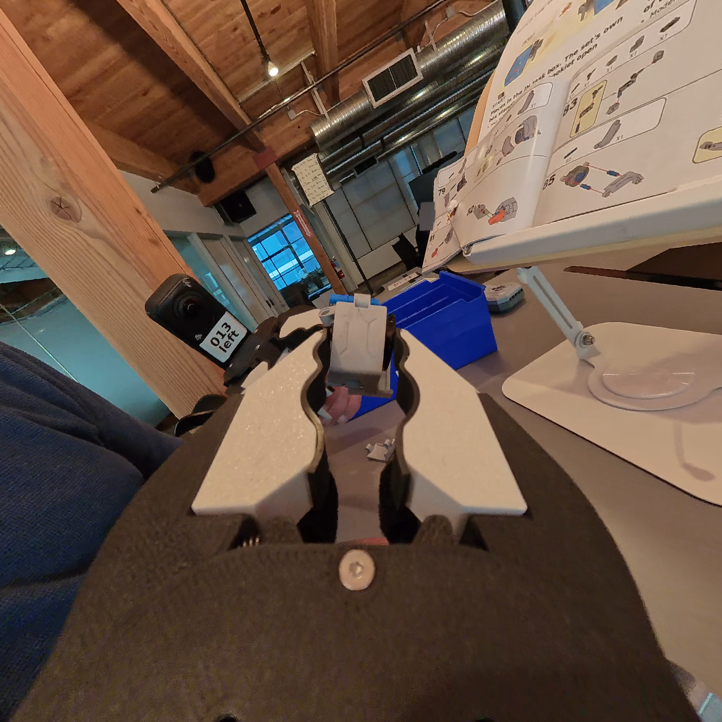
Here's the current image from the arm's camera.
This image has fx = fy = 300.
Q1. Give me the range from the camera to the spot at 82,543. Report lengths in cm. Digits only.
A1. 23.4

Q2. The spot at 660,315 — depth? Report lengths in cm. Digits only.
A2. 34.7

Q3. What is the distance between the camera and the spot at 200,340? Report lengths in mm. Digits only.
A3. 260

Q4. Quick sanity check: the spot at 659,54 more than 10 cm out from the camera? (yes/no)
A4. Yes.

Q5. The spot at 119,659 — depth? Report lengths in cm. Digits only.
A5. 4.0

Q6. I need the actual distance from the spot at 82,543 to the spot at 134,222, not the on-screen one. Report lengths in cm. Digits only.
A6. 63.9

